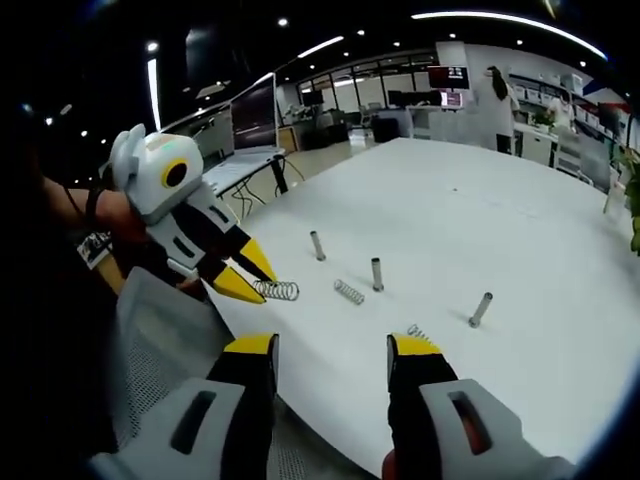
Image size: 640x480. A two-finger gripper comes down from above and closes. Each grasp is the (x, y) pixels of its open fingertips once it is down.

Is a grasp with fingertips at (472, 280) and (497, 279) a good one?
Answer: No

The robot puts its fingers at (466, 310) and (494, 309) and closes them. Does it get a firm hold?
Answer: Yes

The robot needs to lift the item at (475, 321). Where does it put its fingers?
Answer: [[470, 314], [490, 307]]

